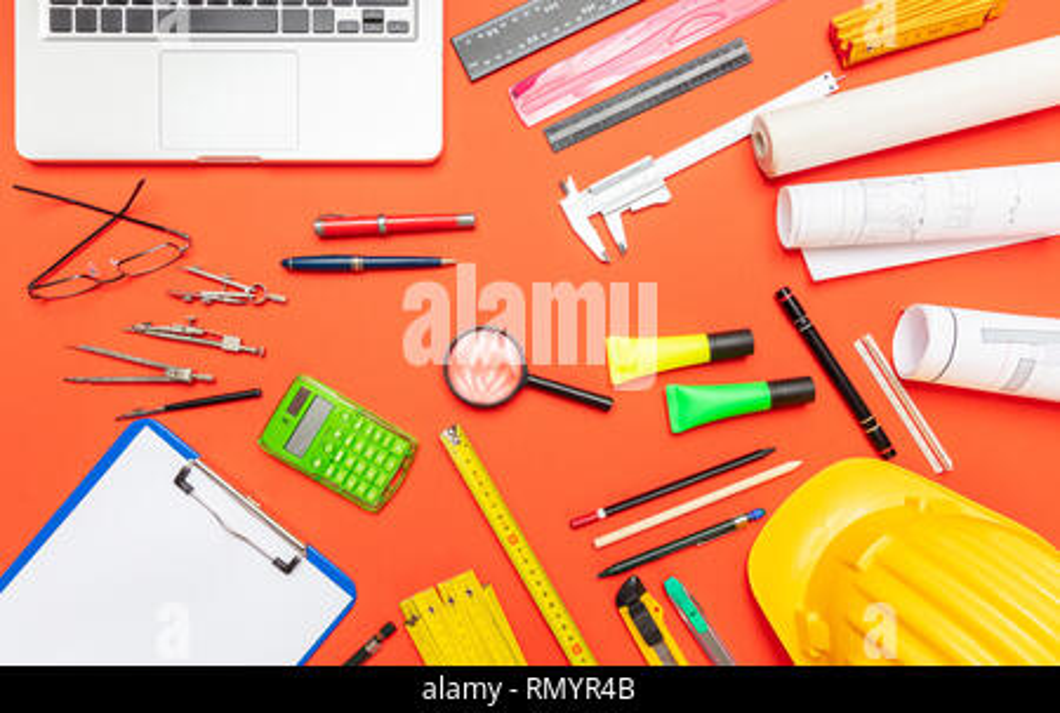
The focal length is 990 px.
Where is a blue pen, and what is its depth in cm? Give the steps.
Position in the image: (361, 264)
Endpoints: (281, 264), (455, 262)
Span in pixels = √((455 - 281)² + (264 - 262)²) = 174 px
Actual span ≈ 13.3 cm
Depth = focal length × actual span / span in pixels = 990 × 13.3 / 174 = 75.7 cm
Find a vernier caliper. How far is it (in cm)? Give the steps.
Position in the image: (660, 170)
Endpoints: (573, 227), (832, 76)
Span in pixels = √((832 - 573)² + (227 - 76)²) = 300 px
Actual span ≈ 23.2 cm
Depth = focal length × actual span / span in pixels = 990 × 23.2 / 300 = 76.6 cm
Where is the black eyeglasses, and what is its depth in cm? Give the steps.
Position in the image: (118, 264)
Endpoints: (29, 283), (189, 236)
Span in pixels = √((189 - 29)² + (283 - 236)²) = 167 px
Actual span ≈ 13.0 cm
Depth = focal length × actual span / span in pixels = 990 × 13.0 / 167 = 77.1 cm
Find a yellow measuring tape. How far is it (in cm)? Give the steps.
Position in the image: (517, 547)
Endpoints: (448, 429), (585, 664)
Span in pixels = √((585 - 448)² + (664 - 429)²) = 272 px
Actual span ≈ 20.9 cm
Depth = focal length × actual span / span in pixels = 990 × 20.9 / 272 = 76.1 cm
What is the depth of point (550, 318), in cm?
77.4
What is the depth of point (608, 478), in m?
0.776
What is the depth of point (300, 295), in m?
0.772
